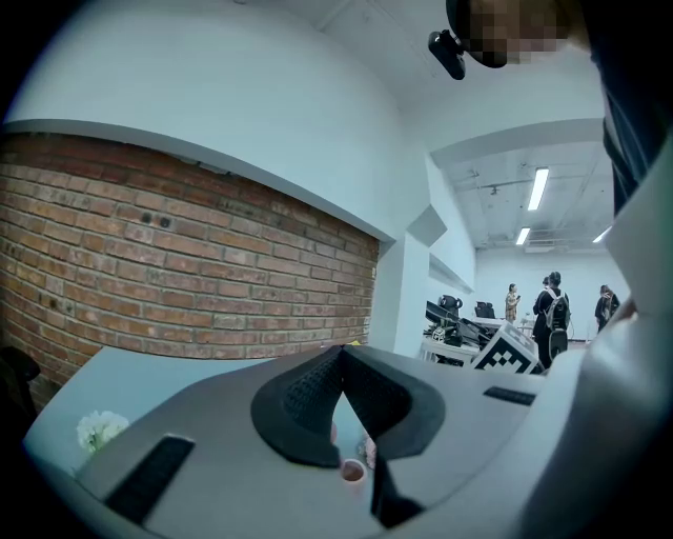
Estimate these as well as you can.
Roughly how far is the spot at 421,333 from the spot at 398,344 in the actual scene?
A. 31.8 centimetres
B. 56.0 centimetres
A.
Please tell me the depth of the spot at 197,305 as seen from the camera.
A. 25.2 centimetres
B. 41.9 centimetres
B.
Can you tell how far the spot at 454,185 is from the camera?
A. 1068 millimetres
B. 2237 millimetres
B.
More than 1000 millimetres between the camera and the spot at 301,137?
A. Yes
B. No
B.
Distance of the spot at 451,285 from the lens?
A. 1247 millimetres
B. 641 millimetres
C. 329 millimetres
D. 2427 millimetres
D.
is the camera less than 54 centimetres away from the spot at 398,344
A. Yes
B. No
B.
